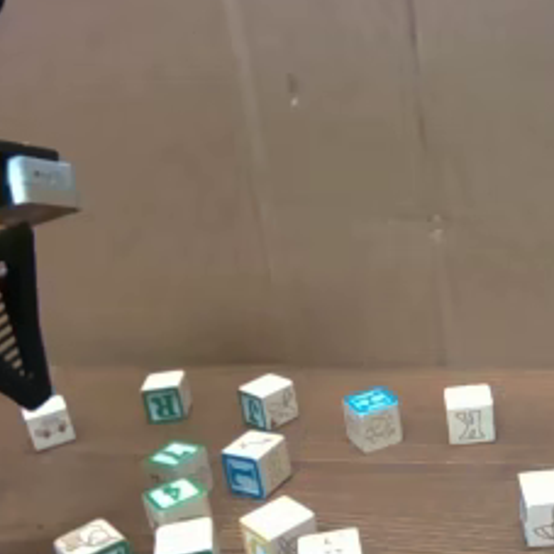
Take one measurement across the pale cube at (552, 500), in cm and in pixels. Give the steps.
Physical size ≈ 3.8 cm
Edge pixels: (552, 472), (552, 545)
Apparent size = 545 − 472 = 73 px
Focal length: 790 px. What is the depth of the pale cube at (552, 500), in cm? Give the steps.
Distance from the camera = focal length × physical size ÷ apparent size = 790 × 3.8 ÷ 73 = 41.1 cm
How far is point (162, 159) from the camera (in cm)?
65.1
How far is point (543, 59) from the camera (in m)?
0.527
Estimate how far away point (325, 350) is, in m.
0.682
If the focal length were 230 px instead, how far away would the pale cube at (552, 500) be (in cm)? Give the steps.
Distance from the camera = focal length × physical size ÷ apparent size = 230 × 3.8 ÷ 73 = 12.0 cm
